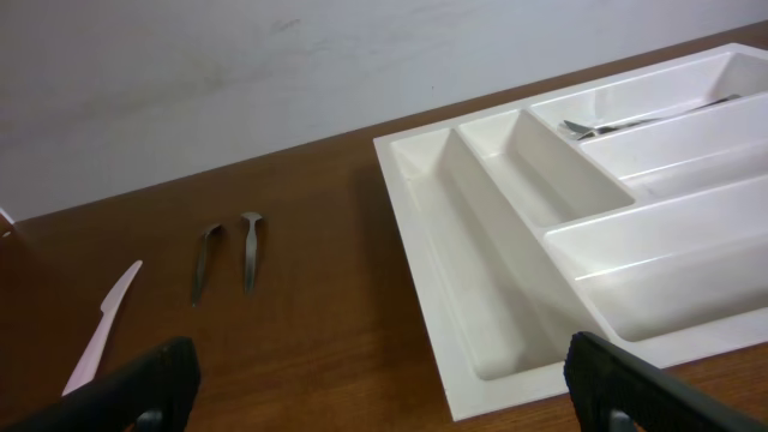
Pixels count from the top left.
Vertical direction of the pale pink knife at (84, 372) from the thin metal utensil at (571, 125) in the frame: down
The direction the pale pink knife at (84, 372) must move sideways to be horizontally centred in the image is right.
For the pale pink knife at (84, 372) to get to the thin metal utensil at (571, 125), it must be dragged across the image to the right.
